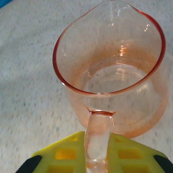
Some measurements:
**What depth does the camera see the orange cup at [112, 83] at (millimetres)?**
Maybe 173 millimetres.

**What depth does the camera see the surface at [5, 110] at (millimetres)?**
Maybe 212 millimetres.

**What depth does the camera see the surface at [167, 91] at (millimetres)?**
Maybe 150 millimetres.

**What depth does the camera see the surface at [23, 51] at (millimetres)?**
Maybe 263 millimetres.

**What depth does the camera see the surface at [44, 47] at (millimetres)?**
Maybe 251 millimetres.

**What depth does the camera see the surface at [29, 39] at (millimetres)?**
Maybe 276 millimetres.

